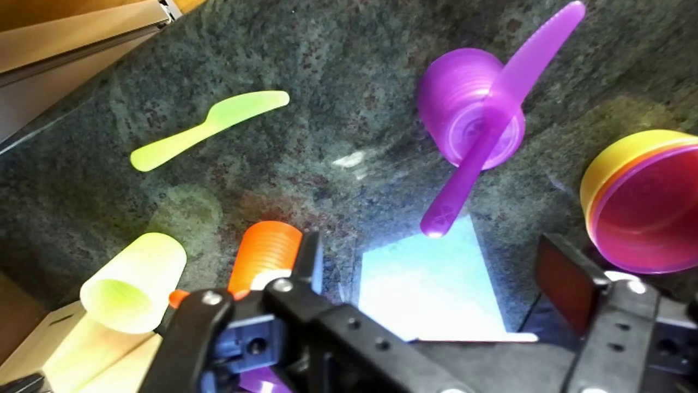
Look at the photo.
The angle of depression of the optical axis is 57°.
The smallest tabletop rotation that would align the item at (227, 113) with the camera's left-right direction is 26°.
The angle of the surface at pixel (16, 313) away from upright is 3°.
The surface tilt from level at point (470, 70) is 83°.
